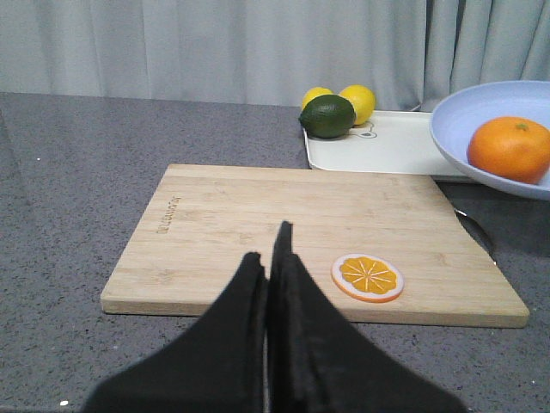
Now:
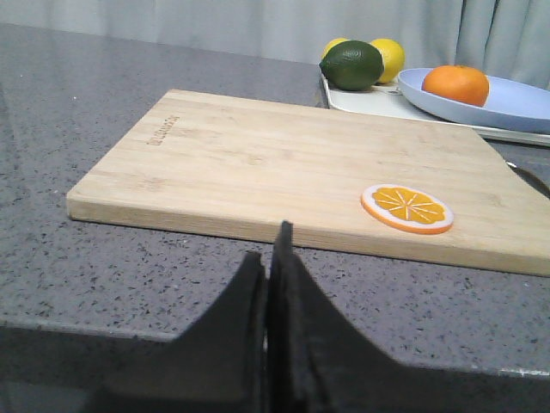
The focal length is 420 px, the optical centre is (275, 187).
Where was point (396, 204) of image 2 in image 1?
[358, 275]
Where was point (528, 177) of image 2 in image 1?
[476, 226]
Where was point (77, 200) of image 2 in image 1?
[109, 300]
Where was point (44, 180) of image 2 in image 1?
[78, 275]
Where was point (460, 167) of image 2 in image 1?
[416, 225]
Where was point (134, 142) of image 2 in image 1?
[146, 232]
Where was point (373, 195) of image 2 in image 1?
[340, 268]
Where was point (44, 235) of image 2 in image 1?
[87, 331]
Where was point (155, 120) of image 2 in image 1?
[161, 204]
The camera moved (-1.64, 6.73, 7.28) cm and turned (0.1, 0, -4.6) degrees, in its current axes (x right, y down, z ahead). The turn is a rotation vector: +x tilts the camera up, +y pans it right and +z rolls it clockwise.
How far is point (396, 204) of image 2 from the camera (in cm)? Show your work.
Match in image 1: (358, 275)
Lens distortion: small
Corrected for the turn = (358, 275) rotated by (-0.1, 0, 4.6) degrees = (351, 282)
Disparity in y = 282 - 204 = 78 px
Pixels from centre = 282 - 187 = 95 px
Depth = (focal length × move down - pixels from centre × move ahead) / disparity = (420 × 6.73 - 95 × 7.28) / 78 = (2826.6 - 691.6) / 78 = 2135 / 78 = 27.4 cm
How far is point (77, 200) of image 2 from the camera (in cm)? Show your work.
Match in image 1: (109, 300)
Lens distortion: small
Corrected for the turn = (109, 300) rotated by (-0.1, 0, 4.6) degrees = (100, 287)
Disparity in y = 287 - 200 = 87 px
Pixels from centre = 287 - 187 = 100 px
Depth = (focal length × move down - pixels from centre × move ahead) / disparity = (420 × 6.73 - 100 × 7.28) / 87 = (2826.6 - 728) / 87 = 2098.6 / 87 = 24.1 cm
